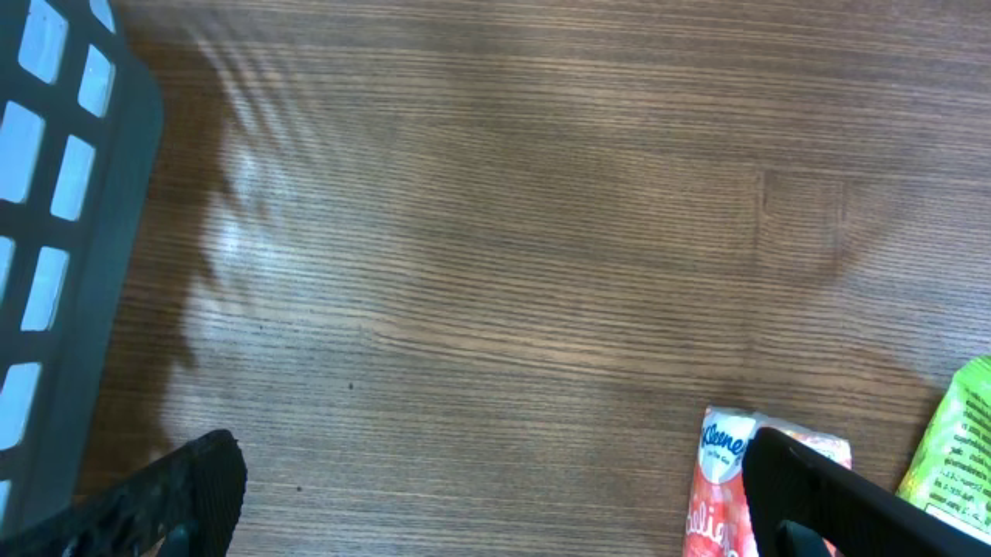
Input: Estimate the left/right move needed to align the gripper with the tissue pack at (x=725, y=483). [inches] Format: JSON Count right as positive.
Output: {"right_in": 3.2}
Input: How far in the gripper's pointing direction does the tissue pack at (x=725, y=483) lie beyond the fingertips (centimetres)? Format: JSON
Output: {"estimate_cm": 5.5}
